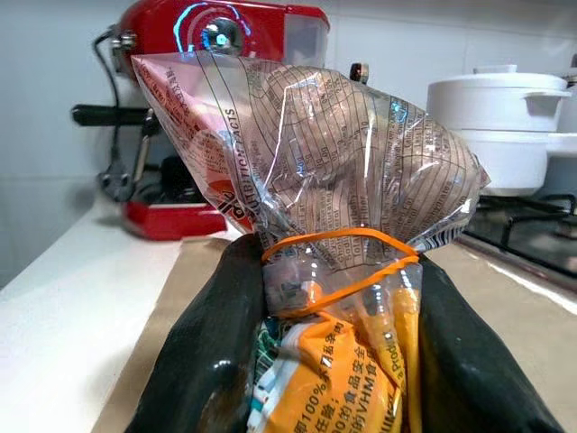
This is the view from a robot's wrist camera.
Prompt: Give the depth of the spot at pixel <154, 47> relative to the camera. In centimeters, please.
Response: That's 37.5 centimeters.

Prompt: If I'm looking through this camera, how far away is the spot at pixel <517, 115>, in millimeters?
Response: Maybe 486 millimeters.

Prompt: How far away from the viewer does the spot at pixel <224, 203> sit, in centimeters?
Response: 8.8 centimeters.

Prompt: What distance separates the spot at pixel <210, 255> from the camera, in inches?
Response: Approximately 14.4 inches.

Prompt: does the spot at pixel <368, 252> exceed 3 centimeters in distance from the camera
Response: yes

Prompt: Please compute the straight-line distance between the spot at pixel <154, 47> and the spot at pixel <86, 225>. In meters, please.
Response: About 0.224 meters.

